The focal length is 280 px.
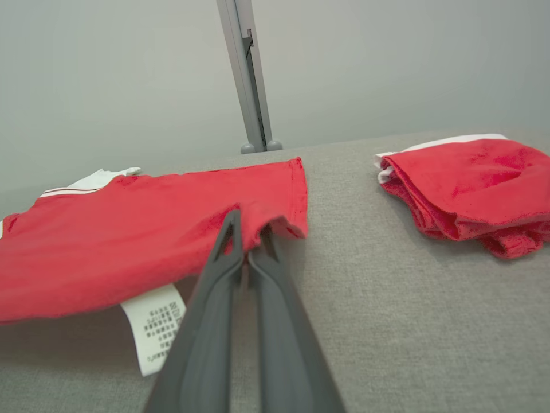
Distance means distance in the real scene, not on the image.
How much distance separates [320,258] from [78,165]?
852 mm

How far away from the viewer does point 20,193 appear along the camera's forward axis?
18.19 inches

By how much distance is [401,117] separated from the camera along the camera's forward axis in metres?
0.680

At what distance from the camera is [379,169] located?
35.0 centimetres

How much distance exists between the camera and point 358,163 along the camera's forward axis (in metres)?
0.368

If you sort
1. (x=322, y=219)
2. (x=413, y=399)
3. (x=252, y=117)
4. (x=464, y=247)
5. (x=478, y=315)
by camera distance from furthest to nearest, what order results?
(x=252, y=117), (x=322, y=219), (x=464, y=247), (x=478, y=315), (x=413, y=399)

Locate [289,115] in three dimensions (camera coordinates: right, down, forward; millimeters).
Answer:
(34, -223, 691)

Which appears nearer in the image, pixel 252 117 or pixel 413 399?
pixel 413 399

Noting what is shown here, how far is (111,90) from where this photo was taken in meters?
0.656

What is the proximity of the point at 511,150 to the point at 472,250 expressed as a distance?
4.94 inches

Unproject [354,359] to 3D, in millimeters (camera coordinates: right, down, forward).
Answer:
(50, 98, 185)

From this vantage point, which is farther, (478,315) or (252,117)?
(252,117)

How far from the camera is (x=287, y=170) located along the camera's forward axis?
37.1cm

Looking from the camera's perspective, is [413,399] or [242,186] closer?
[413,399]

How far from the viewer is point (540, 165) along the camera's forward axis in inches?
10.08

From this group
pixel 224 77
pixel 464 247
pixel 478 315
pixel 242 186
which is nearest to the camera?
pixel 478 315

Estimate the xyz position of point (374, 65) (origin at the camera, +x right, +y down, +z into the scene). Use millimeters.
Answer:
(210, -301, 612)

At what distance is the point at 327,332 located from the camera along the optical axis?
199 millimetres

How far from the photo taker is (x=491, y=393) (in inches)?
6.46

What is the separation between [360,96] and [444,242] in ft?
1.632

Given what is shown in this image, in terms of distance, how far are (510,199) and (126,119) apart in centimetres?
77.5

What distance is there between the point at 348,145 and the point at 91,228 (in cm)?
35.9

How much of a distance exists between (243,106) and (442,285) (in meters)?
0.588
